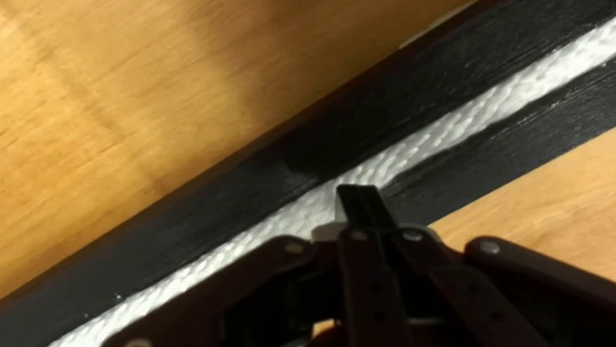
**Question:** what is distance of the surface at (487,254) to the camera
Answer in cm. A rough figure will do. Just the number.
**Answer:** 12

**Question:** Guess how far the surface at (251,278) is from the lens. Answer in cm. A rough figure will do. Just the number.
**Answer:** 11

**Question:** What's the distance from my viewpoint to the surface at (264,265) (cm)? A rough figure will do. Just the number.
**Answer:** 11

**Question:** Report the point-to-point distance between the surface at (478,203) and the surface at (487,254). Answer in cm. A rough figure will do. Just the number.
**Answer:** 15

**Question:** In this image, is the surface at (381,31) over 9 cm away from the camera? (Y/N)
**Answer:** Y

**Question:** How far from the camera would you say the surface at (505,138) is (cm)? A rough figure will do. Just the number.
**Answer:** 18

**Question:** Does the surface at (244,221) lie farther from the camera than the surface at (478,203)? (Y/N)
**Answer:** N

